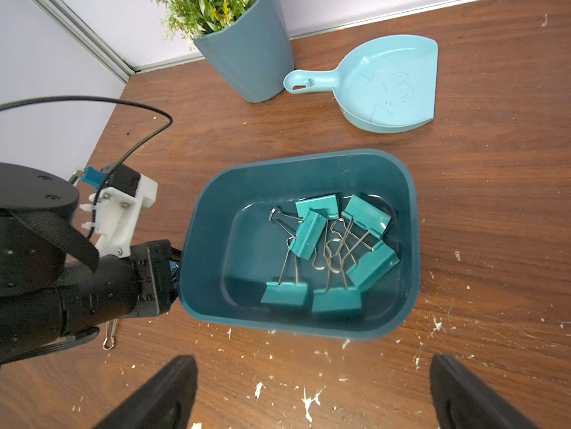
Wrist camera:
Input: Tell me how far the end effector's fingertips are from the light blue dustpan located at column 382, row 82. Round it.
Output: 37 cm
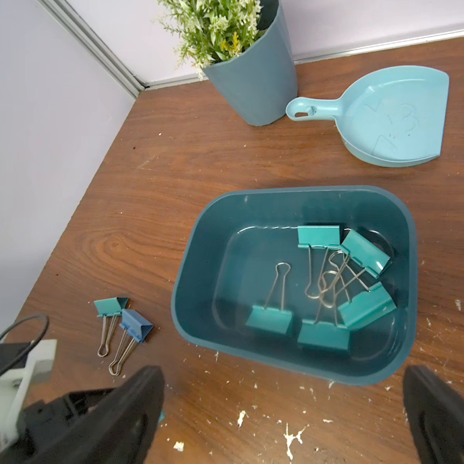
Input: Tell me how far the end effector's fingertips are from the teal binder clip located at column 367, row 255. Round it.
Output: 21 cm
